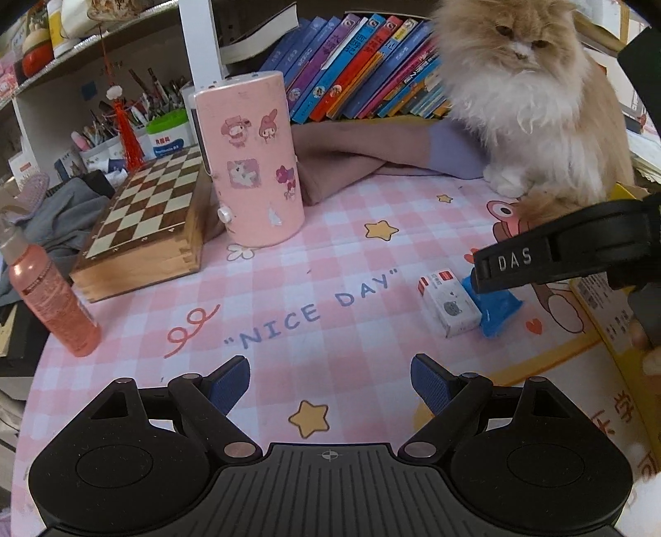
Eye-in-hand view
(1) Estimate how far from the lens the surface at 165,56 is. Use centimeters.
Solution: 46.0
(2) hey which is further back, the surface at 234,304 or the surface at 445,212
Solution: surface at 445,212
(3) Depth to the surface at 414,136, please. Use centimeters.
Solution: 37.6
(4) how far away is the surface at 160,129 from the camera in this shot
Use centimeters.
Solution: 42.6
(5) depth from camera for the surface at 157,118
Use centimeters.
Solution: 43.4
